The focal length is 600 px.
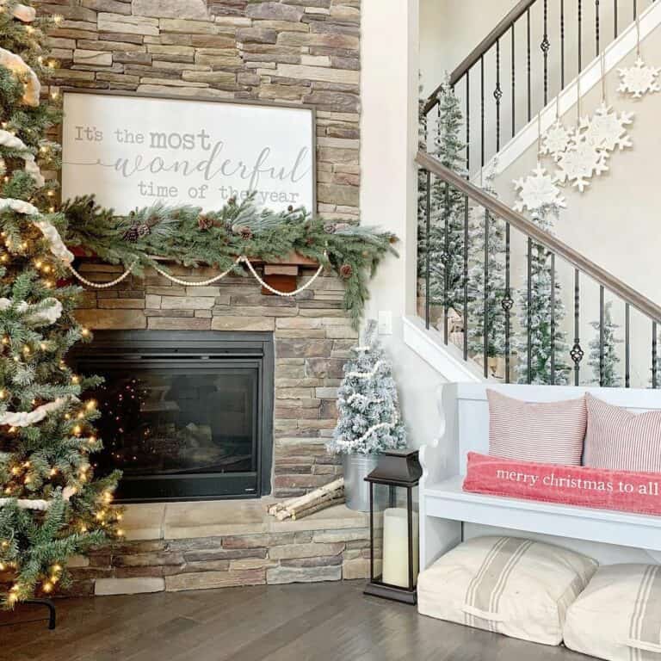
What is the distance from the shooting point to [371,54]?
10.3 feet

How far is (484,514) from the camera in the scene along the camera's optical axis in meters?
2.31

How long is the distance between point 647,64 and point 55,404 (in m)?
3.78

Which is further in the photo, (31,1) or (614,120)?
(614,120)

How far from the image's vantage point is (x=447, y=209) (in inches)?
119

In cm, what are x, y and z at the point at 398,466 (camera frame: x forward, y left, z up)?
(251, -28, -56)

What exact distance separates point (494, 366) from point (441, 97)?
1780mm

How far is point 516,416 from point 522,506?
0.39 m

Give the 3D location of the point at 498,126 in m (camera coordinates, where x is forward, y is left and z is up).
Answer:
(4.14, -1.15, 1.40)

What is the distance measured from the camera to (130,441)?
2.97 m

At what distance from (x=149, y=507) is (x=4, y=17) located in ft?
6.91

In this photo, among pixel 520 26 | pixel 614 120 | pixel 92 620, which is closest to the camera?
pixel 92 620

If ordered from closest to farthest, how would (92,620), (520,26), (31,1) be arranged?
(92,620) → (31,1) → (520,26)

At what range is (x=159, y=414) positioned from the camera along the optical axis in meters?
3.01

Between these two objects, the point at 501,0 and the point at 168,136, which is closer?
the point at 168,136

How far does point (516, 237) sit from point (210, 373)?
2292 mm

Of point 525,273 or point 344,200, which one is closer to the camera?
point 344,200

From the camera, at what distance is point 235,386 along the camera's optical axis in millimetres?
3064

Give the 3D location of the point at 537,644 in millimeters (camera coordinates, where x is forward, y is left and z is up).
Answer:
(2107, -722, -1095)

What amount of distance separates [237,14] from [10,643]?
2.89m

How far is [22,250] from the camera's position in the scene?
2.11 metres

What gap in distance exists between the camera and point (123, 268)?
2.86m

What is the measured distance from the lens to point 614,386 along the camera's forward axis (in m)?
3.24
